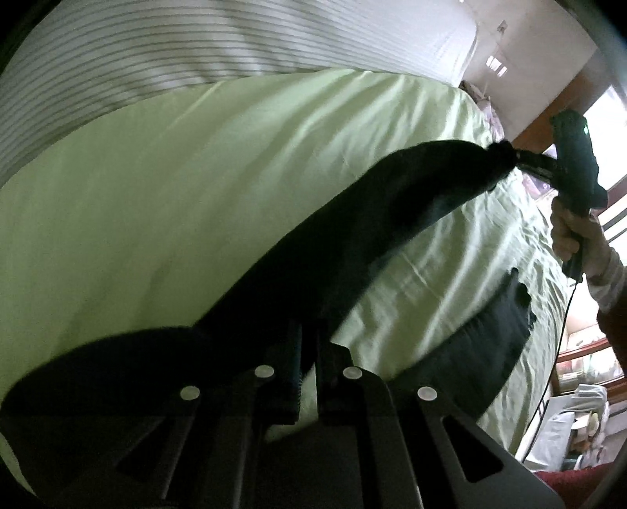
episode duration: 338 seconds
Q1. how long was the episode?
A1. 338 seconds

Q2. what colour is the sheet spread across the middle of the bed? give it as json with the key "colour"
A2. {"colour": "light green"}

Q3. Could you estimate how far the light green bed sheet seen at x=156, y=196 is from the camera? In mm, please. A rough figure will do. Just the number.
A3. 171

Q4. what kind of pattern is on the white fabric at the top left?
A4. it has thin dark stripes running across it.

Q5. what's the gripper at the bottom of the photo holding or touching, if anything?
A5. black fabric

Q6. What's the z-distance of point x=166, y=289 from the camera? In mm, please. A rough figure will do. Just the number.
A6. 162

